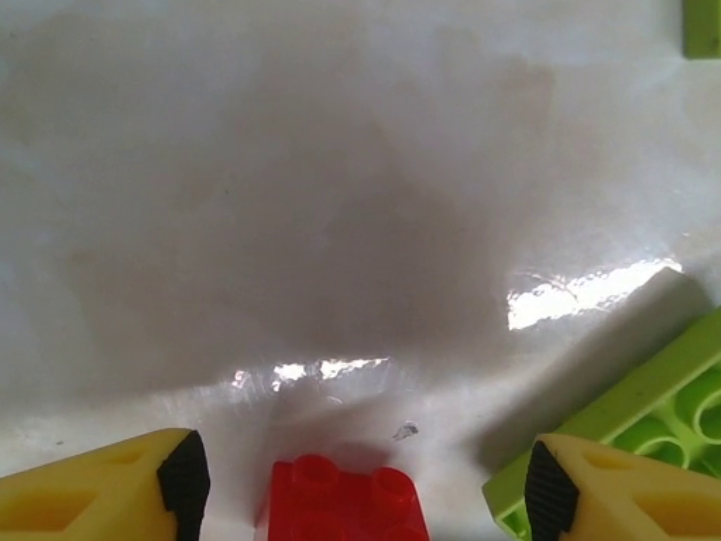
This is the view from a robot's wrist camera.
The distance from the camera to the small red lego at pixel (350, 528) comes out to 9.6 centimeters.
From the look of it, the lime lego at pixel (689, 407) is 10.8 centimeters from the camera.
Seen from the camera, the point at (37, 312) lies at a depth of 10.2 centimeters.
